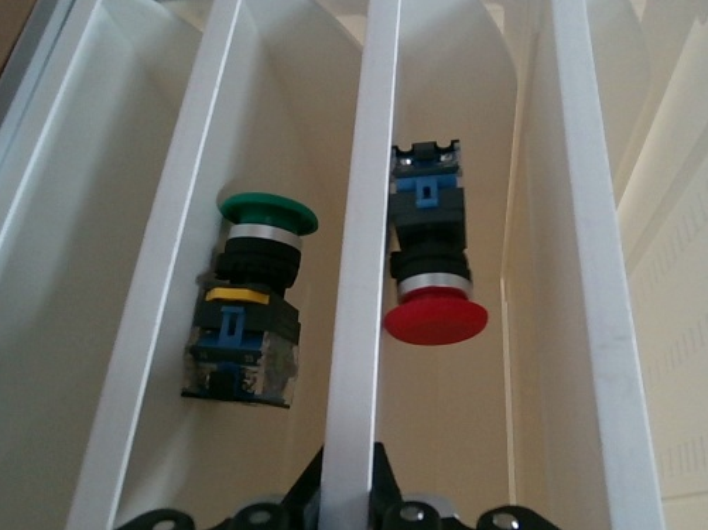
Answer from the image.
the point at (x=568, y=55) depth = 18.2 cm.
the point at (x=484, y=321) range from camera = 18.3 cm.
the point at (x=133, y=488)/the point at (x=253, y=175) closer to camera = The point at (x=133, y=488).
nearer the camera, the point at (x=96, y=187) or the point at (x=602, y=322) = The point at (x=602, y=322).
